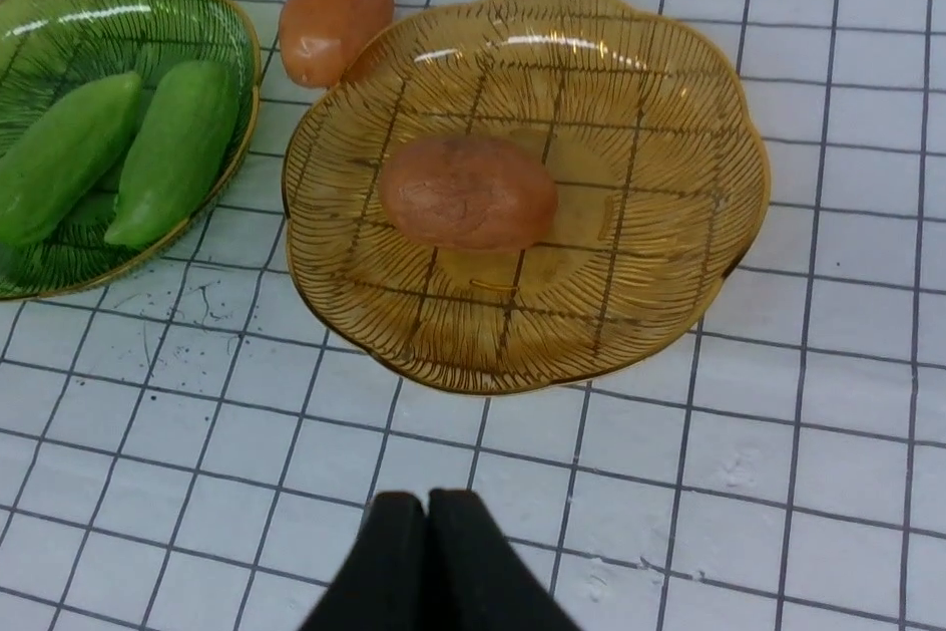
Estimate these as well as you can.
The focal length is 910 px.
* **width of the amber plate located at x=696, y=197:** 248 mm
